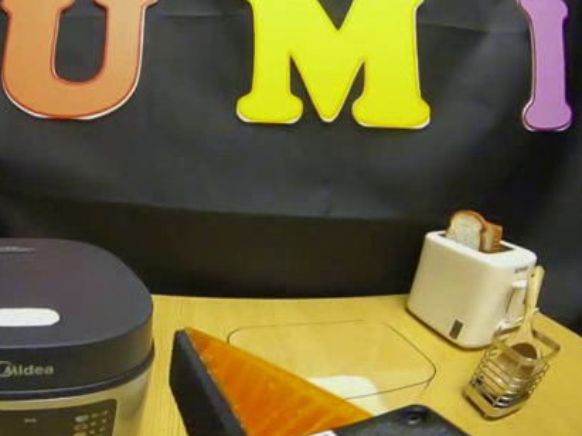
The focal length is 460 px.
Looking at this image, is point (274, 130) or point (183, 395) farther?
point (274, 130)

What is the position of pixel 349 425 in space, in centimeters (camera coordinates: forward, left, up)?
(9.2, -1.9, -5.2)

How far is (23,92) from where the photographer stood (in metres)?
0.659

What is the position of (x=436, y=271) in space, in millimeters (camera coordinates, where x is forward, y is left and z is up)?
(716, -249, -102)

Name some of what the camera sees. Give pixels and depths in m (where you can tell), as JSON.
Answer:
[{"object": "small wire chopstick holder", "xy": [509, 373]}, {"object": "rice cooker", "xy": [16, 350], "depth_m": 0.208}]

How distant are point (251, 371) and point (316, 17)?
0.706 m

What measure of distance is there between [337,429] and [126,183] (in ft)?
2.282

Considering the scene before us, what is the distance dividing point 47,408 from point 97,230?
546 millimetres

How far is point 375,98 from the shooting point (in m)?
0.730

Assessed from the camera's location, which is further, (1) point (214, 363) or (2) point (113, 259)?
(2) point (113, 259)

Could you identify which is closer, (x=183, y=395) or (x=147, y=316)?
(x=183, y=395)

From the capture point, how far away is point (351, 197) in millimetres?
771

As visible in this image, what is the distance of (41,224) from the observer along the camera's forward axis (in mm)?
712

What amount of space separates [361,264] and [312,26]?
47.0 cm

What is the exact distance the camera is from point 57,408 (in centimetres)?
23.7

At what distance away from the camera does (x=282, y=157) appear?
0.747m

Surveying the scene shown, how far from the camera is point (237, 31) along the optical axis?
698 millimetres

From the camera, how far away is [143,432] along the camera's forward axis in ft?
1.259
